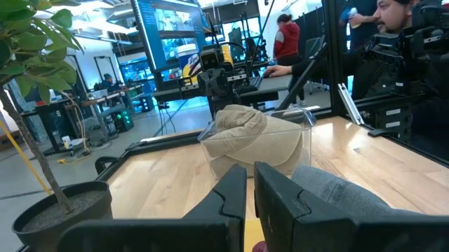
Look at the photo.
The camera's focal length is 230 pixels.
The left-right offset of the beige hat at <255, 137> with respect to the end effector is forty-seven millimetres right.
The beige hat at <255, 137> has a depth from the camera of four hundred sixty-six millimetres.
